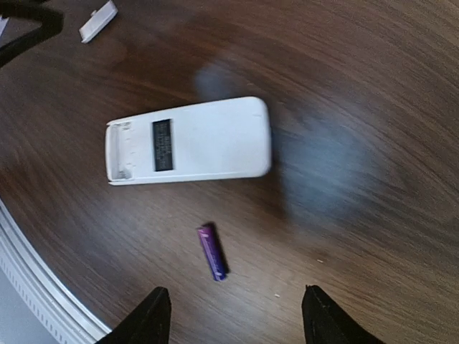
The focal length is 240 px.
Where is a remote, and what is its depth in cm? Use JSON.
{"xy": [190, 140], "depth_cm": 16.4}
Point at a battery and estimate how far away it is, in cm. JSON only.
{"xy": [212, 251], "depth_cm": 17.1}
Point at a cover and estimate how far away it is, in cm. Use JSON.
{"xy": [98, 20], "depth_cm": 20.7}
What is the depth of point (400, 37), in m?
0.144
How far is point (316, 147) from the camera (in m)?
0.162
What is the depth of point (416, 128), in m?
0.143
